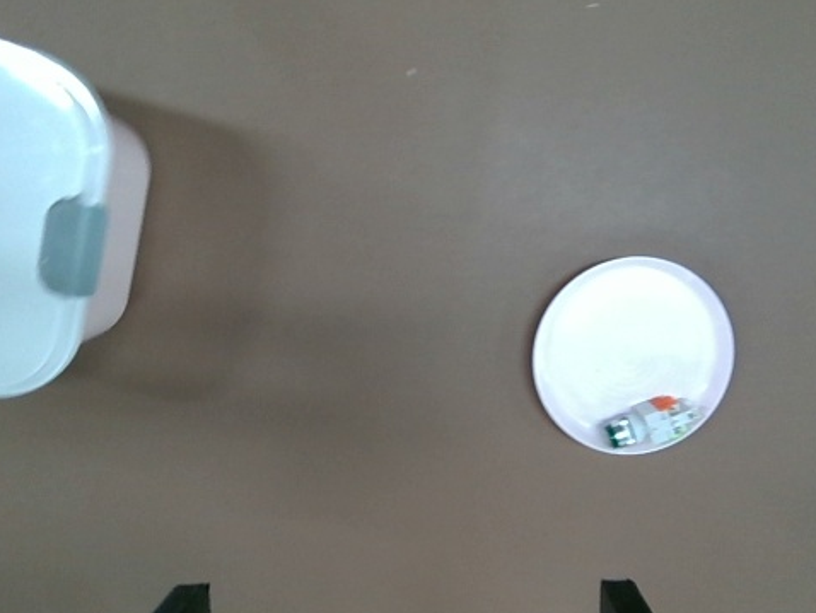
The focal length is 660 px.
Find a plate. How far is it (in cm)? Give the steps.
Position in the image: (637, 330)
Edges: (533, 356), (733, 356)
Size in pixels = 733 - 533 = 200 px
Actual size: about 18.6 cm
Distance from the camera = focal length * actual size / size in pixels = 660 * 18.6 / 200 = 61.4 cm
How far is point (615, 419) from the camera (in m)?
0.623
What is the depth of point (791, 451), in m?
0.642
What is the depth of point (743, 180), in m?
0.598
